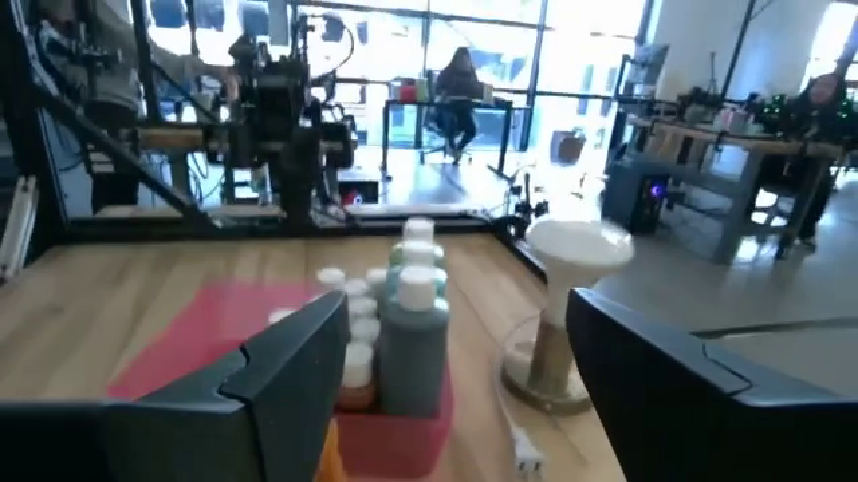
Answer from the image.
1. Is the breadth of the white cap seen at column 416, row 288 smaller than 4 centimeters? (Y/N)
Y.
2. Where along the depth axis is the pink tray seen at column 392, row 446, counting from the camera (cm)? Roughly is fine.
32 centimeters.
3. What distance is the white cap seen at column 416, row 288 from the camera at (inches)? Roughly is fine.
11 inches.
